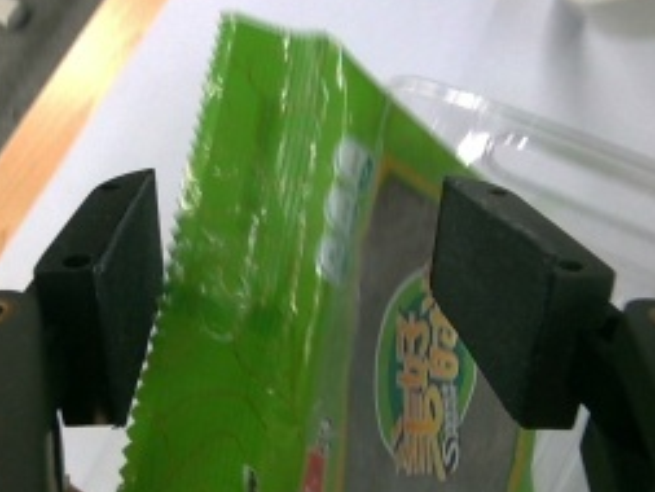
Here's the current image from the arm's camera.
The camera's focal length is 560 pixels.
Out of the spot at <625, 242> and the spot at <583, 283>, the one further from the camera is the spot at <625, 242>.
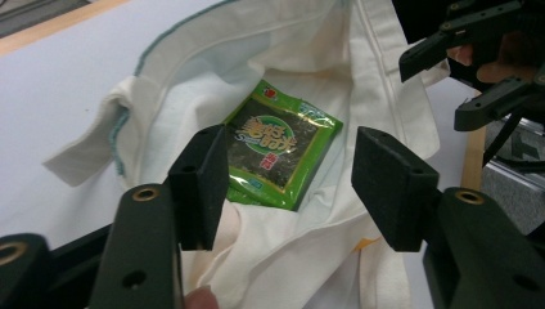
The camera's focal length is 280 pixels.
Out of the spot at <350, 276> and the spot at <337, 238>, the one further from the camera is the spot at <350, 276>.
